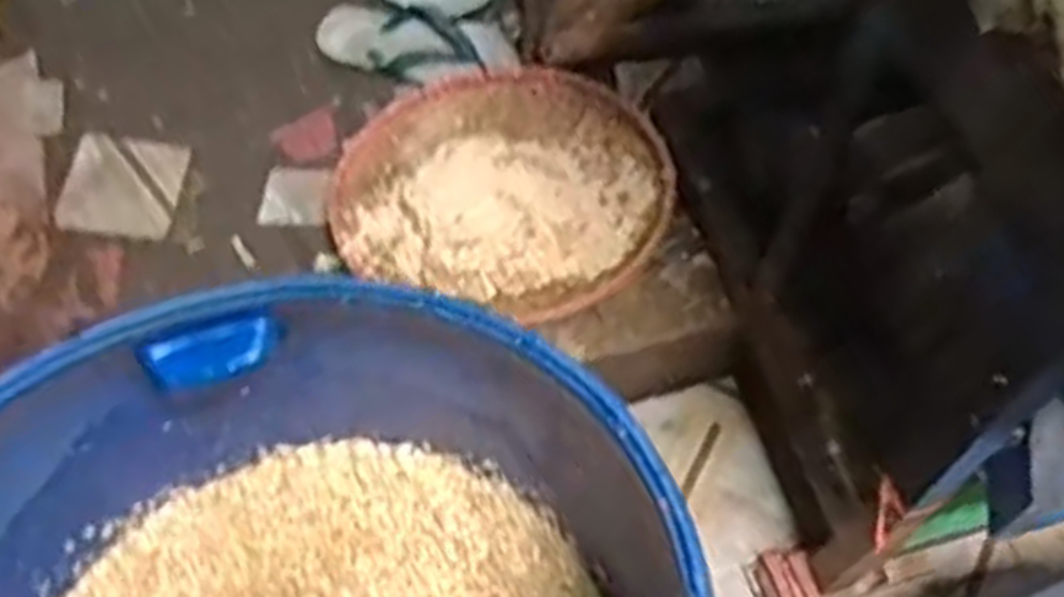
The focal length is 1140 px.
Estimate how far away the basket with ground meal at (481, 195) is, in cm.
134.5
